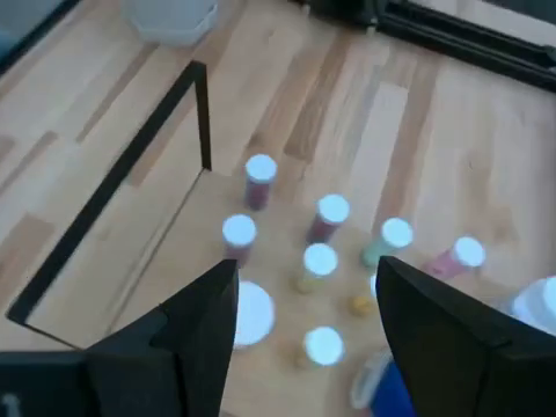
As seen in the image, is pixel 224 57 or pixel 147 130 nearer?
pixel 147 130

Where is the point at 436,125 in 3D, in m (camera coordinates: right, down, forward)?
(0.219, -0.115, 0.528)

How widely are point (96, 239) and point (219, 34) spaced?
0.343 m

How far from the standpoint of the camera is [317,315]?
34.0 cm

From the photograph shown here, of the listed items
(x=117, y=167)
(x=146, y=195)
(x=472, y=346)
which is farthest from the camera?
(x=146, y=195)

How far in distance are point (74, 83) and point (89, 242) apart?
0.722 ft

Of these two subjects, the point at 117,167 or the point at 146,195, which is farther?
the point at 146,195

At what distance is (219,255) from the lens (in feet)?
1.156

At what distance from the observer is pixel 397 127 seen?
0.515 m

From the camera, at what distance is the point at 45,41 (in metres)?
0.495

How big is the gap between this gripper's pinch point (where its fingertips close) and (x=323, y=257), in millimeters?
193

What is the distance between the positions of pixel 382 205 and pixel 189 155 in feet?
0.782

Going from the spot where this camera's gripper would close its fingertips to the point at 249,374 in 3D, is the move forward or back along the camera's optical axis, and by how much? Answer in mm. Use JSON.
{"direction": "forward", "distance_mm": 201}

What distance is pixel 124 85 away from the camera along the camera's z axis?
1.578ft

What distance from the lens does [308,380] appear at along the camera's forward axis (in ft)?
1.032

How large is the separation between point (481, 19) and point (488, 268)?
458 millimetres

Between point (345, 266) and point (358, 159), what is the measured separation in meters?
0.170

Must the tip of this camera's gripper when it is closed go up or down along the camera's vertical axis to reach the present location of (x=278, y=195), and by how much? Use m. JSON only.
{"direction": "up", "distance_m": 0.034}

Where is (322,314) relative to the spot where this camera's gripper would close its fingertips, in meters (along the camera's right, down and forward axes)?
(0.031, 0.077, 0.232)

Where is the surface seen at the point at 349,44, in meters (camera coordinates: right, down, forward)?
(0.108, -0.250, 0.578)

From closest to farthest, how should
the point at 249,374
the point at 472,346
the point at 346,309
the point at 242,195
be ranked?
the point at 472,346 < the point at 249,374 < the point at 346,309 < the point at 242,195

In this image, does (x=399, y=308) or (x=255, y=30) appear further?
(x=255, y=30)

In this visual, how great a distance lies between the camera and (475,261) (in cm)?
31.9

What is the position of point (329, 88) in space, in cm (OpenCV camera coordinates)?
(7.2, -16.7, 53.0)

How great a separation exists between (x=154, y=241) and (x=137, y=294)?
8.1 cm

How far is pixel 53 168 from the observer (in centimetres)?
41.5

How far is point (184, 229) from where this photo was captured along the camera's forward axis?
1.176 ft
